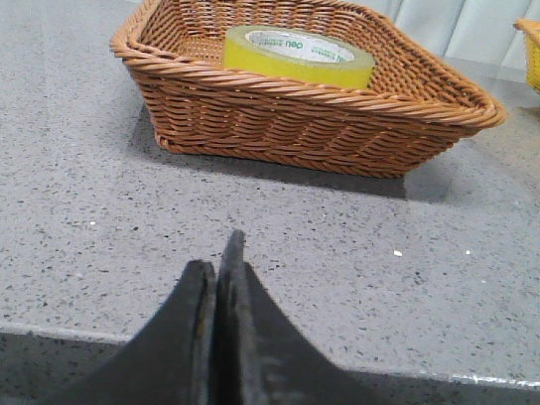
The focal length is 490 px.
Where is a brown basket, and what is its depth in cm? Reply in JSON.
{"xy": [302, 128], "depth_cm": 29.0}
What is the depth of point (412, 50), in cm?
41.8
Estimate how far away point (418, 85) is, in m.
0.384
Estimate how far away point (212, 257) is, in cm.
22.9
